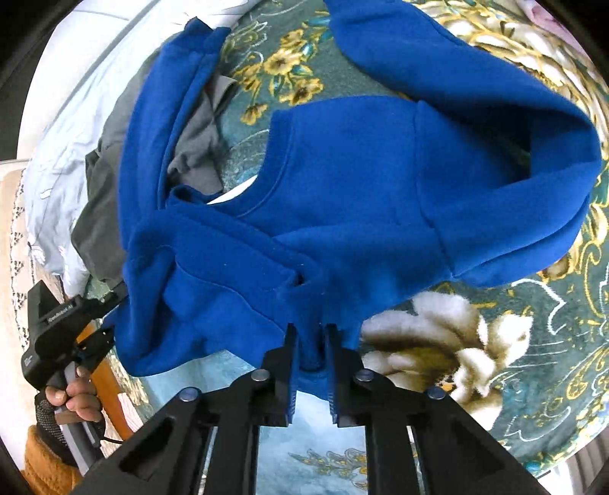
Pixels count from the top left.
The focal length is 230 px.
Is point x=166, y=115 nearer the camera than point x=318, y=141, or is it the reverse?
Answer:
point x=318, y=141
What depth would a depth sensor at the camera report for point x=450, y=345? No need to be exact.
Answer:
0.14 metres
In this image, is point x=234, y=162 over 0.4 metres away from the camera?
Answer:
no
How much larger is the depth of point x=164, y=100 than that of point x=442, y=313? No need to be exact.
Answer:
0.03 metres
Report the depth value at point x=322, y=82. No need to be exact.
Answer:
0.15 metres
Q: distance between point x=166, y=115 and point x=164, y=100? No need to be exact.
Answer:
0.02 metres
